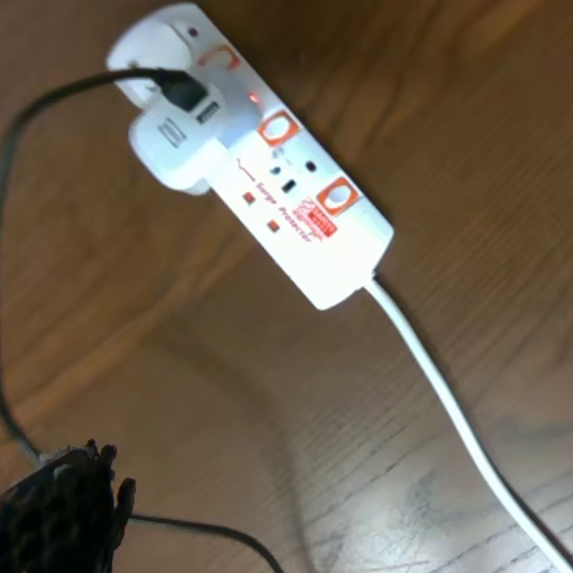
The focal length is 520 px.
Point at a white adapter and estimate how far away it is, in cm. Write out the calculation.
Location: (236, 144)
Endpoints: (125, 33), (353, 290)
Apparent size = sqrt((353 - 125)**2 + (290 - 33)**2) = 344 px
True size ~ 20.5 cm
Distance from the camera = focal length * true size / apparent size = 520 * 20.5 / 344 = 31.0 cm
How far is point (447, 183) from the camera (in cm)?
32.3
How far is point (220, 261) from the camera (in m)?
0.335
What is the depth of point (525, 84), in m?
0.318
